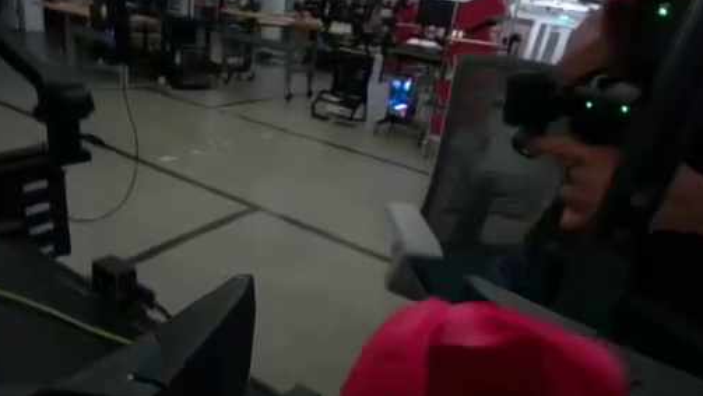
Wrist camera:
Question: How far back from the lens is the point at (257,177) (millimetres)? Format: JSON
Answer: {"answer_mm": 3279}

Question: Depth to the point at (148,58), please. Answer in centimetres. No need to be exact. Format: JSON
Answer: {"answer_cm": 527}

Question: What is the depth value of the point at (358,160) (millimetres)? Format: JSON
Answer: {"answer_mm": 4036}

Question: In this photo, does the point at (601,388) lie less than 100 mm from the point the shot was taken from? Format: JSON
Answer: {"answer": true}

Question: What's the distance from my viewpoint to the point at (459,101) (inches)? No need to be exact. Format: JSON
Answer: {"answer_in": 50}

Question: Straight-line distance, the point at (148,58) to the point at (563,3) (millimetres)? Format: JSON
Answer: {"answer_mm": 4395}

